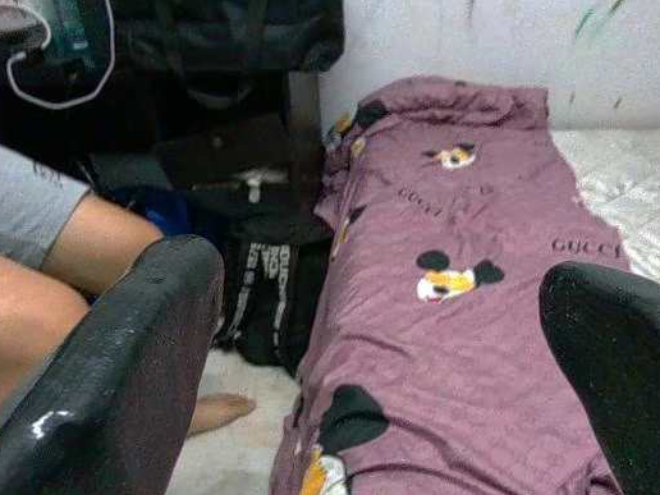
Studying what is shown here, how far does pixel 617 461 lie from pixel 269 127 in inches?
40.20

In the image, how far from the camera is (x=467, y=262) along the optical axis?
2.556ft

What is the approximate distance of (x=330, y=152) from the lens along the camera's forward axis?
1.370 m

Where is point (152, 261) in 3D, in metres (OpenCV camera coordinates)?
(-0.028, 0.002, 0.085)

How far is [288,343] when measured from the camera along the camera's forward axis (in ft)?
3.711

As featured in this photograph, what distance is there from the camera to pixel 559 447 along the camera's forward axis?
1.590 feet

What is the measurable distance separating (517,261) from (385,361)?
0.292 metres

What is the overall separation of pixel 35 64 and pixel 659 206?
1227 mm

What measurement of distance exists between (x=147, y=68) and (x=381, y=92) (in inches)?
23.03

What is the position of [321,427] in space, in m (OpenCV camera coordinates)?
(-0.009, 0.201, 0.583)

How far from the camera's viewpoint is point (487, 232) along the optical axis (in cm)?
84.6

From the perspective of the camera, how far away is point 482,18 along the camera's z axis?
1.248 m

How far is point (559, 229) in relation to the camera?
2.726 feet

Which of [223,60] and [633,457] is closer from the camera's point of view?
[633,457]

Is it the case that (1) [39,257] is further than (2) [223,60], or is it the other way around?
(2) [223,60]

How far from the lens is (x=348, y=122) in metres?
1.328

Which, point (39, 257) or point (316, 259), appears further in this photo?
point (316, 259)
